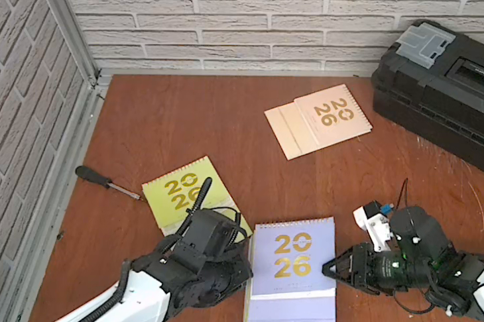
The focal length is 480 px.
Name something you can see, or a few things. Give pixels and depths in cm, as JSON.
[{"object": "pink 2026 desk calendar", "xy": [300, 125], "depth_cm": 112.1}, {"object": "black handled screwdriver", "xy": [98, 178], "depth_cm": 103.1}]
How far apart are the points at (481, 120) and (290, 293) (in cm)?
49.3
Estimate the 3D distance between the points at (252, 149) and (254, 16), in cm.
31.9
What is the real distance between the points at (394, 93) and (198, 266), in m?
0.58
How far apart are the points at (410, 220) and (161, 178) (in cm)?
56.4
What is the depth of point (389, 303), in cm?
87.2
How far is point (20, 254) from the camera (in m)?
0.97
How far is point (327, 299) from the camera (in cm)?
80.9
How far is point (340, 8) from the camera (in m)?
1.13
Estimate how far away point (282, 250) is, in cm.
86.9
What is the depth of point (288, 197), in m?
1.01
